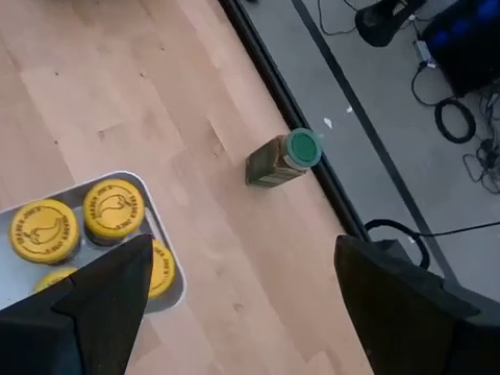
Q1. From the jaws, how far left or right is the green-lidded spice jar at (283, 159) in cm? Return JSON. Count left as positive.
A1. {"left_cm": -6.7}

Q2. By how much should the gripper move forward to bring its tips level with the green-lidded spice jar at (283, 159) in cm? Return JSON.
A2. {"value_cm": 26.3}

